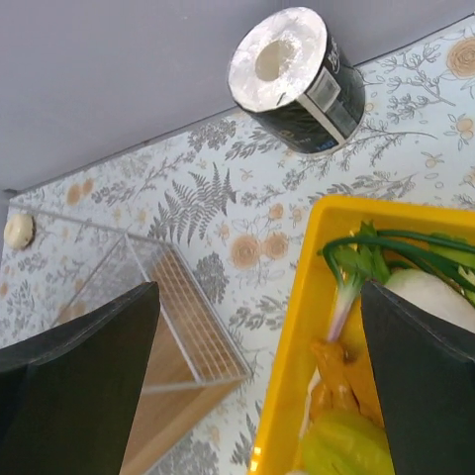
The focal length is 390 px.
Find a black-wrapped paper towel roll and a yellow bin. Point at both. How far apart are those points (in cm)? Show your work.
Black-wrapped paper towel roll: at (294, 79), depth ≈ 32.2 cm
Yellow bin: at (337, 215), depth ≈ 33.0 cm
Difference across the image ≈ 11.8 cm
Depth difference = 33.0 - 32.2 = 0.8 cm
Total distance = sqrt(difference across the image^2 + depth difference^2) = sqrt(11.8^2 + 0.8^2) = 11.8 cm
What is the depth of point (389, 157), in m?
0.372
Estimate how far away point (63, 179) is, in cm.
69.4
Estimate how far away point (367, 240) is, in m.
0.293
